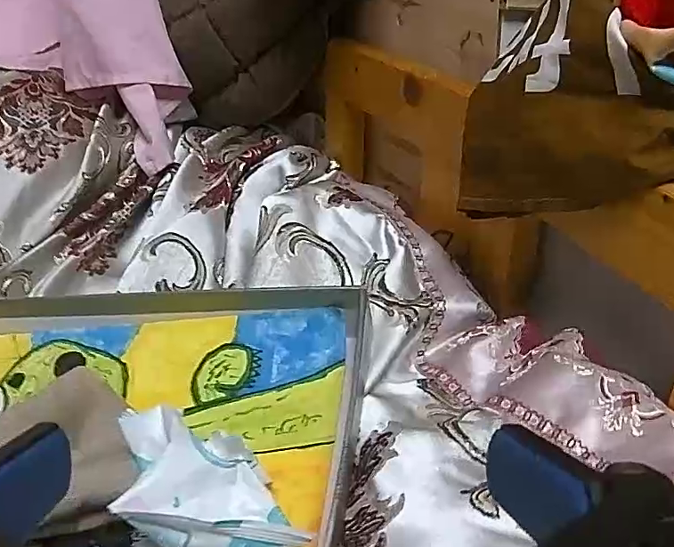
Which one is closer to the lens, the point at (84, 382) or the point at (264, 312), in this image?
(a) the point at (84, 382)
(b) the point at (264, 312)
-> a
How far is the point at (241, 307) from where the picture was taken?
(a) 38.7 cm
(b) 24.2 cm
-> a
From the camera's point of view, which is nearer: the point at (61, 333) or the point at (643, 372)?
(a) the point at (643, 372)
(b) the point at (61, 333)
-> a
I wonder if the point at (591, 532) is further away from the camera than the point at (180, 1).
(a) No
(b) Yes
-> a
